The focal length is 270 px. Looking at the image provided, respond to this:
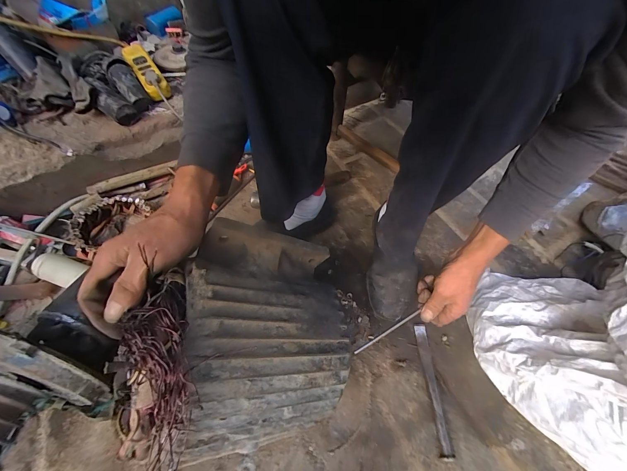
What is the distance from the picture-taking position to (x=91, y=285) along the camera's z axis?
0.241 m

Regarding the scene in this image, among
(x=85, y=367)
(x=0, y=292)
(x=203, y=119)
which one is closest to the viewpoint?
(x=203, y=119)

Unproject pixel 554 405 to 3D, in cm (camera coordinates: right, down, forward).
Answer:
(33.8, 23.7, 37.7)

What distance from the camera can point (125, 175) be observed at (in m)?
0.689

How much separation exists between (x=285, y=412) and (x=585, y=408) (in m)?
0.385

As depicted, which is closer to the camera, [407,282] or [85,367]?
[85,367]

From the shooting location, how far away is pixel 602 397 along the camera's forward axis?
1.074 ft

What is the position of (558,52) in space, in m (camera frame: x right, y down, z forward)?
(0.158, -0.118, 0.174)

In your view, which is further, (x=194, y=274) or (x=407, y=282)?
(x=407, y=282)

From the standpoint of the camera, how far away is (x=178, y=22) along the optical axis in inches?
35.32

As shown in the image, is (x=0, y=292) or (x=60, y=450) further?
(x=0, y=292)

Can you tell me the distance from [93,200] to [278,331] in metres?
0.629

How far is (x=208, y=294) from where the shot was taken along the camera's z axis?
0.858ft

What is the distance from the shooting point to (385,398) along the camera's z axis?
46.0 cm

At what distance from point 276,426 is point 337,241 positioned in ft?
1.324

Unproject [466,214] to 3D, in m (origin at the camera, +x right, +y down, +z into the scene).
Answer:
(0.398, -0.055, 0.699)

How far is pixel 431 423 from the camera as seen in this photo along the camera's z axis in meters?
0.437

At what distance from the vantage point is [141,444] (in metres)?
0.226

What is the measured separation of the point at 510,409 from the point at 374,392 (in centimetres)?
22.7

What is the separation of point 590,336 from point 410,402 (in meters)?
0.268

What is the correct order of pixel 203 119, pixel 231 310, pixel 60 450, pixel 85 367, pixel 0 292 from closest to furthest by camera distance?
pixel 231 310 < pixel 203 119 < pixel 85 367 < pixel 60 450 < pixel 0 292

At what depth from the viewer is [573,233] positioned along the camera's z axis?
653 mm

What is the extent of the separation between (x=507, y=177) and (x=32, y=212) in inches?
38.20
